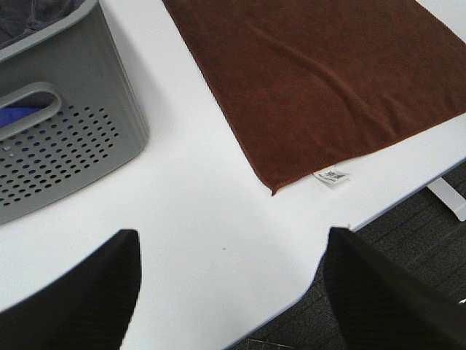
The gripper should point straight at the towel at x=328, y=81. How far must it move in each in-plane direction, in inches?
right: 5.0; up: 0.1

